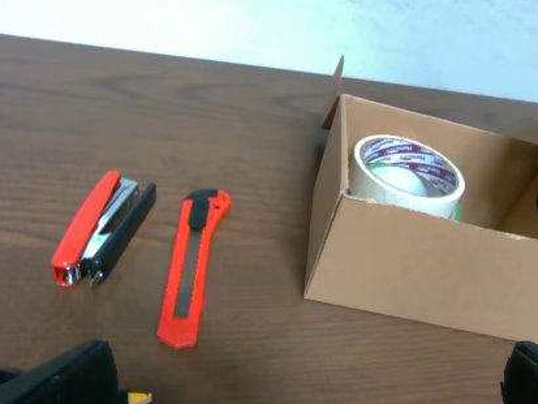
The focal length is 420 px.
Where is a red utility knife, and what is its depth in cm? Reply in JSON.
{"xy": [206, 203], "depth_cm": 34.1}
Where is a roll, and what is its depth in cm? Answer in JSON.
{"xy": [403, 175], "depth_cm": 32.2}
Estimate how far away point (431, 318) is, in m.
0.298
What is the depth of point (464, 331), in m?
0.312
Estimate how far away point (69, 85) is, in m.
0.445
